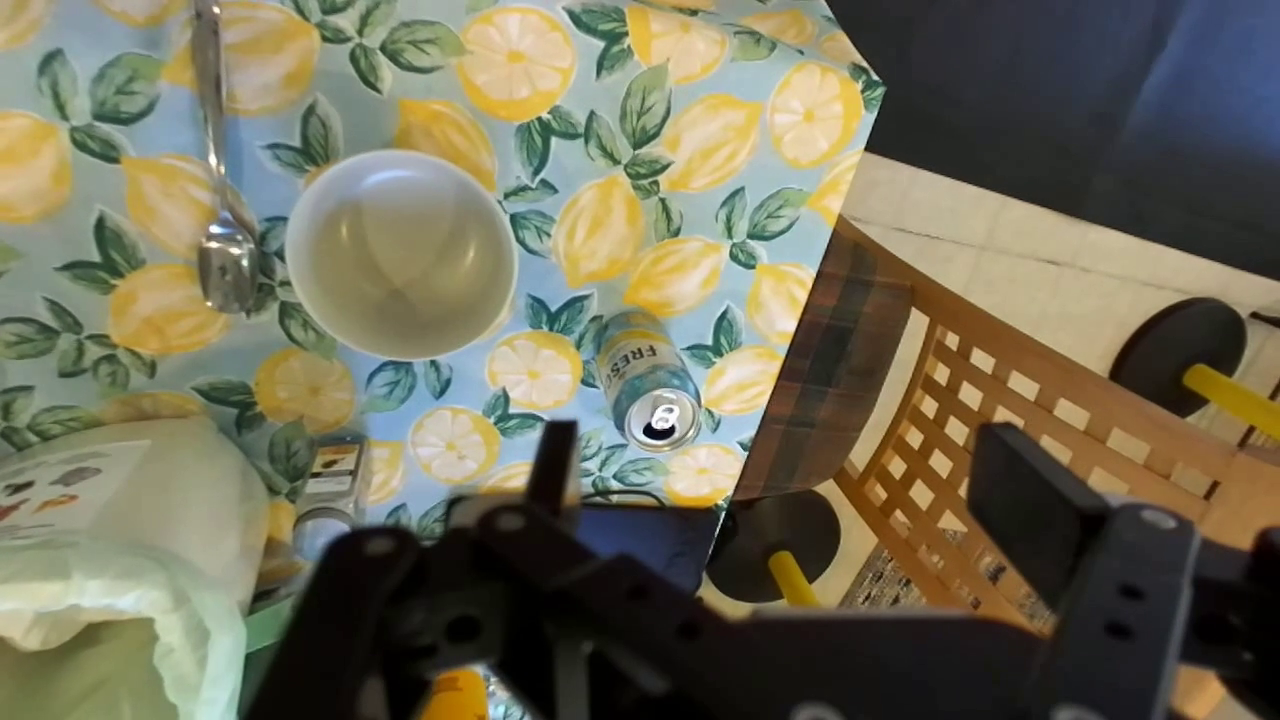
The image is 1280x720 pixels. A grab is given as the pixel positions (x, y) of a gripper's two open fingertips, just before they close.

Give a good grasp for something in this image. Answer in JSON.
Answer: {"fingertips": [[283, 510], [369, 492]]}

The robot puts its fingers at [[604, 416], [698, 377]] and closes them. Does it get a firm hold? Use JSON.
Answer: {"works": true}

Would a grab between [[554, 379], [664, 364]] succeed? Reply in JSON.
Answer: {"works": false, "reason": "finger_hits_object"}

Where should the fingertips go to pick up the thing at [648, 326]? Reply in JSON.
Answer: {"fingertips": [[599, 419], [704, 374]]}

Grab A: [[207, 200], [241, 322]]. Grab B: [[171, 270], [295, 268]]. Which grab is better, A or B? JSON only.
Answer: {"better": "A", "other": "blocked"}

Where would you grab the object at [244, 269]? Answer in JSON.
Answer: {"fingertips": [[195, 271], [272, 270]]}

